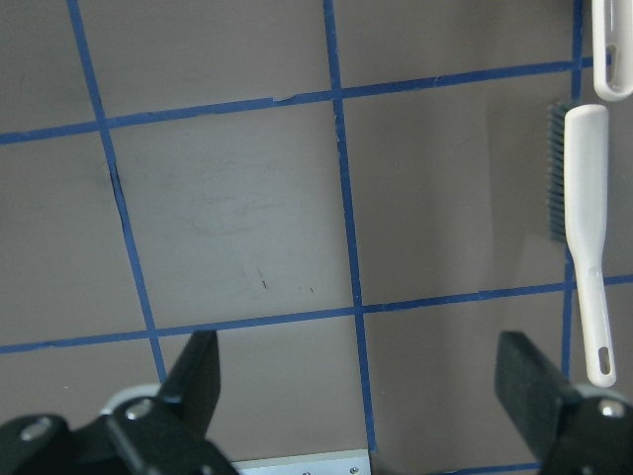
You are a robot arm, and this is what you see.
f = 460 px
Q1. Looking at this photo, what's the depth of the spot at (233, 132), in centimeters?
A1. 46.6 cm

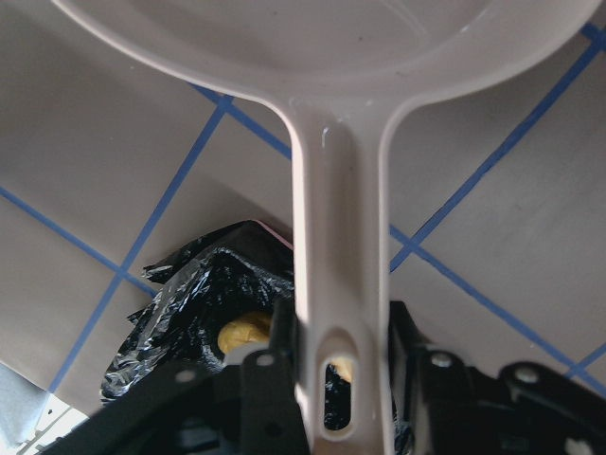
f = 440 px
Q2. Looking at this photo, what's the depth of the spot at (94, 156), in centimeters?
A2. 45.9 cm

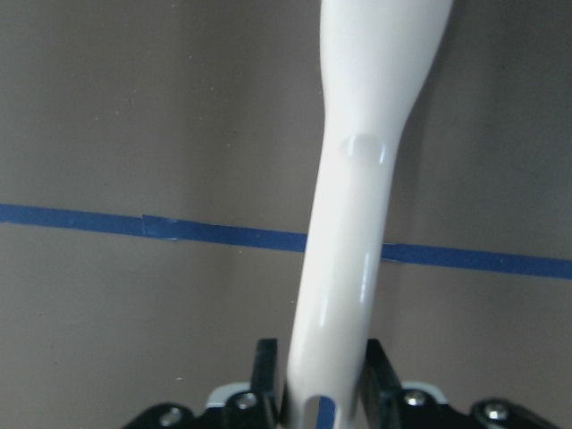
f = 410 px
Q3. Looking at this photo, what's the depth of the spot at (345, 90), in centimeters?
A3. 13.0 cm

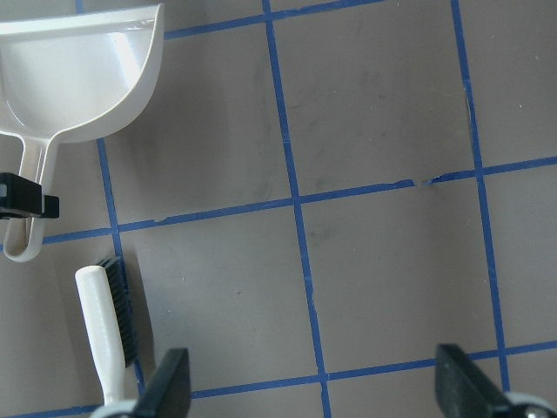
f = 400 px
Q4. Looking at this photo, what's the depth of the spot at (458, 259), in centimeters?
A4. 52.3 cm

